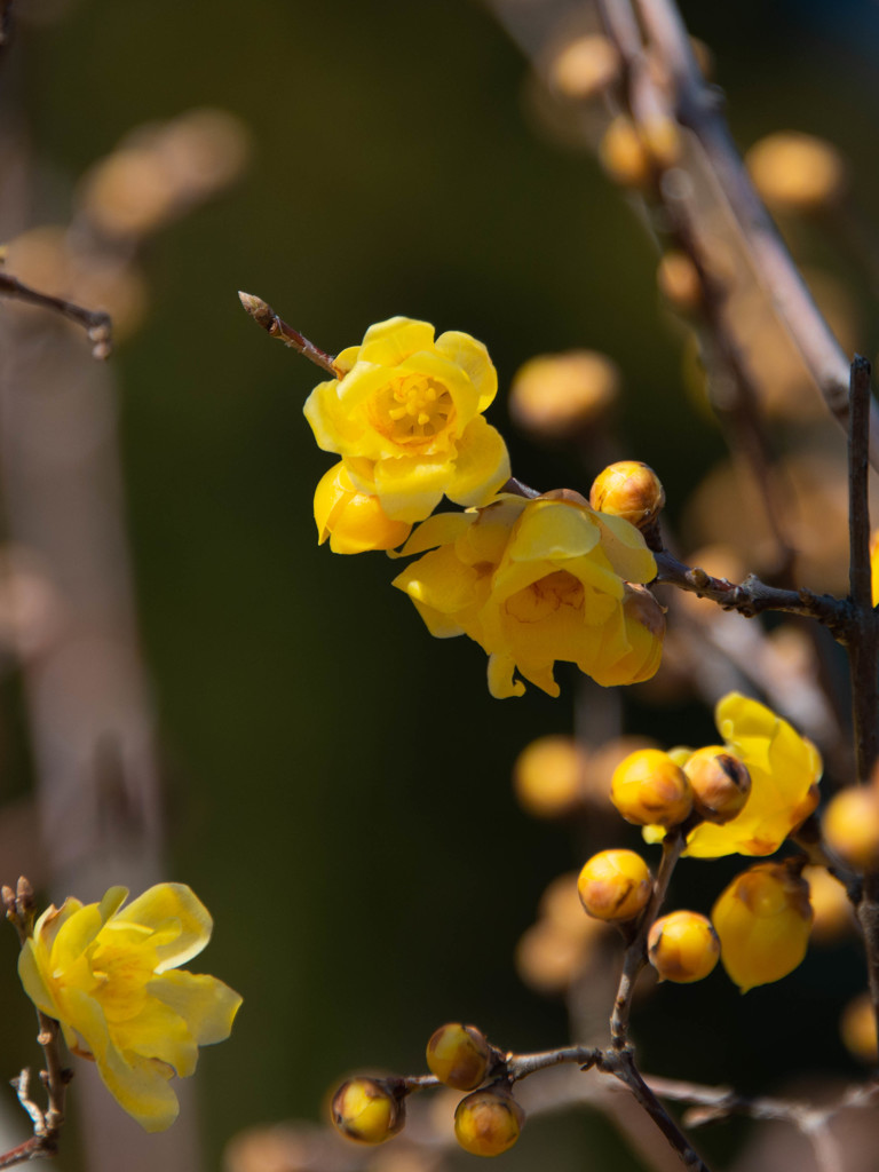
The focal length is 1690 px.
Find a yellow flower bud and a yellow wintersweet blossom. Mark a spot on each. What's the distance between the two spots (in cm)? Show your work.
Yellow flower bud: at (763, 924), depth: about 17.6 cm
Yellow wintersweet blossom: at (539, 590), depth: about 17.0 cm
Difference in the image plane: about 4.2 cm
Depth difference = 17.6 - 17.0 = 0.6 cm
Distance = sqrt(difference in the image plane^2 + depth difference^2) = sqrt(4.2^2 + 0.6^2) = 4.2 cm
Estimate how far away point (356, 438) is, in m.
0.167
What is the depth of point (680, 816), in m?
0.169
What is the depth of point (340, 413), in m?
0.165
